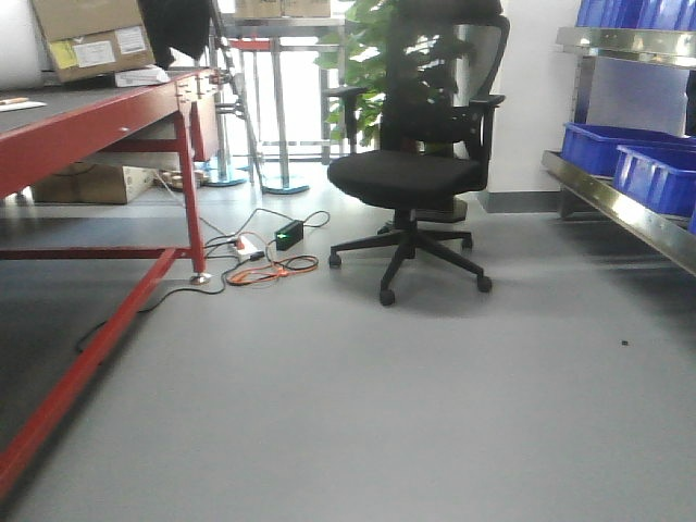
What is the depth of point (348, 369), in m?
1.646
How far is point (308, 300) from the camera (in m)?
2.031
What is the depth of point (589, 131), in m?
2.568
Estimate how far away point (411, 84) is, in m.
2.189
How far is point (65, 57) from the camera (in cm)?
155.4
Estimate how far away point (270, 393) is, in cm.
154.5
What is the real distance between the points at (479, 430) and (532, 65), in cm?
187.4
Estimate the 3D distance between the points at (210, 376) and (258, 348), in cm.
19.2
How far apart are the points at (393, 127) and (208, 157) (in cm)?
76.9
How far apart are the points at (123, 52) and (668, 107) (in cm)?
247.9
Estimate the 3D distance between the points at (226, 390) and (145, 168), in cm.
98.0
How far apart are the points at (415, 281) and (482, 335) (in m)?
0.413
